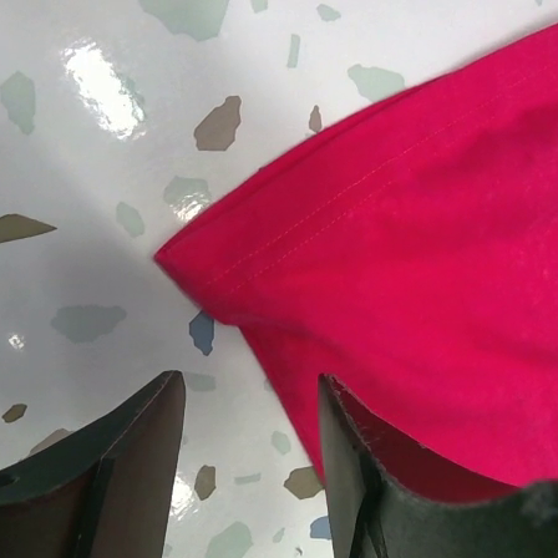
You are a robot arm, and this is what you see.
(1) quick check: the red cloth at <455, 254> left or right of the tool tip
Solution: Right, I think.
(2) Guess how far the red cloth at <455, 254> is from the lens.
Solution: 8 inches from the camera.
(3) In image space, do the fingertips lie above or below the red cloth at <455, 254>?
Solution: The fingertips appear below the red cloth at <455, 254> in the picture.
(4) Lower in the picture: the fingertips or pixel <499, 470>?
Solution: In the picture, pixel <499, 470> appears lower than the fingertips.
